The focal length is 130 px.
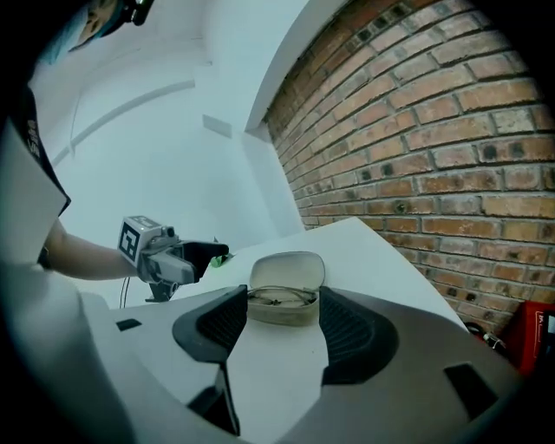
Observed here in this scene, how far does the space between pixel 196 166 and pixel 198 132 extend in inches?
10.37

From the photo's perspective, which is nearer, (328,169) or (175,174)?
(328,169)

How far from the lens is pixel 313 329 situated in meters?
0.148

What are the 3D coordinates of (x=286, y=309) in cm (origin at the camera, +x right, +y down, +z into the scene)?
(1.0, 11.6, 15.6)

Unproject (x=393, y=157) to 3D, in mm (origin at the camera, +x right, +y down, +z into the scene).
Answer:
(329, -189, 281)

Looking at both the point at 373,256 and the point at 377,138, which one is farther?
the point at 377,138

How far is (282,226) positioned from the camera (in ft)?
2.802

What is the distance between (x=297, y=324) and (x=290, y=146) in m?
0.763

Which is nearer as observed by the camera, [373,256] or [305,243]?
[373,256]

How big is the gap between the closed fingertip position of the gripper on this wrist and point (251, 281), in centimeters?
19.1

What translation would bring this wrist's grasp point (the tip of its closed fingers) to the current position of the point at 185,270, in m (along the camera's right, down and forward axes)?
(-0.114, 0.009, 0.036)

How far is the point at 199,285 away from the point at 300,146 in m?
0.755

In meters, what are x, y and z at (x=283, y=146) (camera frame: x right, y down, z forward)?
(0.025, -0.458, 0.712)

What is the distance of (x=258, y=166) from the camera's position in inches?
30.65

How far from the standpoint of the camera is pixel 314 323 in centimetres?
15.6

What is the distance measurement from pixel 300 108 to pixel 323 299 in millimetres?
700

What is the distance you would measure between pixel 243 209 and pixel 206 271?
459 mm

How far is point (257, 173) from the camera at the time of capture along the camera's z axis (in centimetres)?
77.8

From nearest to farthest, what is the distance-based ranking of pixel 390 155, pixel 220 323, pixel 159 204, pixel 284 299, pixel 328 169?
pixel 220 323, pixel 284 299, pixel 390 155, pixel 328 169, pixel 159 204

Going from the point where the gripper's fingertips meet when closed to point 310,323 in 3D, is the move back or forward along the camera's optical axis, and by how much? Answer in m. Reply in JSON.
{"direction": "forward", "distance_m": 0.051}

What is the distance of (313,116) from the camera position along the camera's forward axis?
0.448 metres

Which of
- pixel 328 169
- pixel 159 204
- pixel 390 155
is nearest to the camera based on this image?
pixel 390 155

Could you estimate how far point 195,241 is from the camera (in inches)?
10.07

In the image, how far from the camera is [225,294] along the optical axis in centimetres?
7.7

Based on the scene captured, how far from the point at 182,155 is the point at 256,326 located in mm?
1016

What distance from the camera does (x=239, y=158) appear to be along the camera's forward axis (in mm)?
797

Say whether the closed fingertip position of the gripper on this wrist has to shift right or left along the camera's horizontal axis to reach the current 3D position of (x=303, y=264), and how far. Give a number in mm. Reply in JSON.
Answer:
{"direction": "right", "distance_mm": 55}
